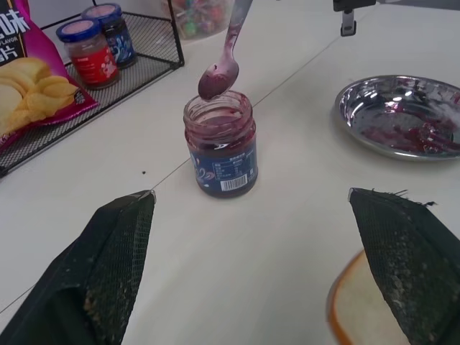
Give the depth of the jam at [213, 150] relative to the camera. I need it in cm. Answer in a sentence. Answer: The distance from the camera to the jam at [213, 150] is 21.3 cm.
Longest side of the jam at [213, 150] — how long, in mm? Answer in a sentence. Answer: In the real world, the longest dimension of the jam at [213, 150] is about 84 mm.
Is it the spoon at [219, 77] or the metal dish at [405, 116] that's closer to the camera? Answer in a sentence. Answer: The spoon at [219, 77] and the metal dish at [405, 116] differ in depth, and the closer of them is the spoon.
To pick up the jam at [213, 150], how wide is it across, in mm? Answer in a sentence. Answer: Side to side, the width of the jam at [213, 150] is about 52 mm.
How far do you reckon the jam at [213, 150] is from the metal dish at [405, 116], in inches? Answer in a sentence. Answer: The segment joining the jam at [213, 150] and the metal dish at [405, 116] has a length of 8.8 in.
